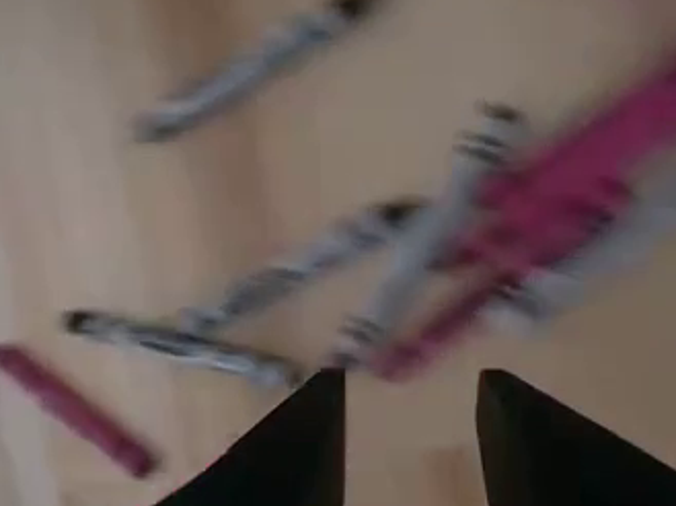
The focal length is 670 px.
distance from fingertips to the silvery-grey crayon @ column 319, row 25 ... 129 millimetres
